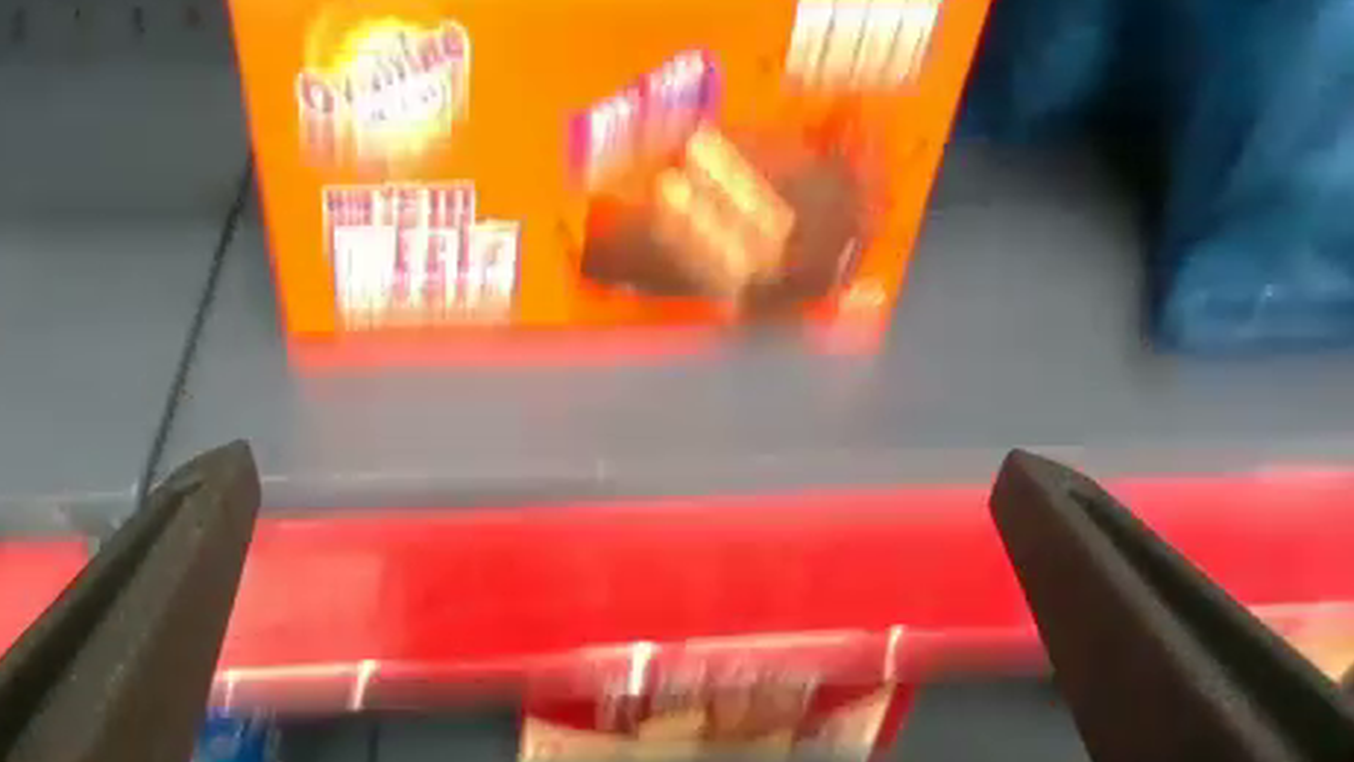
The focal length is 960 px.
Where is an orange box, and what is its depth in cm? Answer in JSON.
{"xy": [572, 153], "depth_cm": 24.6}
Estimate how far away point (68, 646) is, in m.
0.086
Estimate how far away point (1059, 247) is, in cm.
33.8
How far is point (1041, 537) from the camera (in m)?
0.113
